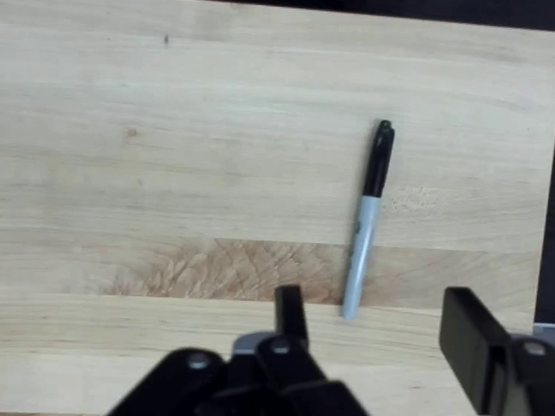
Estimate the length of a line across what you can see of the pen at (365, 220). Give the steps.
Real span ≈ 13.6 cm
Edge pixels: (345, 318), (387, 120)
Span in pixels = sqrt((387 - 345)^2 + (318 - 120)^2) = 202 px
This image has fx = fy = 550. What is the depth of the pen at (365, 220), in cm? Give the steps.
Depth = focal length * real span / span in pixels = 550 * 13.6 / 202 = 37.0 cm
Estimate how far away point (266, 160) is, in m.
0.363
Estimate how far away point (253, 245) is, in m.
0.370
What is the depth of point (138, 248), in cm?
36.5
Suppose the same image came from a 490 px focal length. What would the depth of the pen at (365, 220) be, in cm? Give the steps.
Depth = focal length * real span / span in pixels = 490 * 13.6 / 202 = 33.0 cm
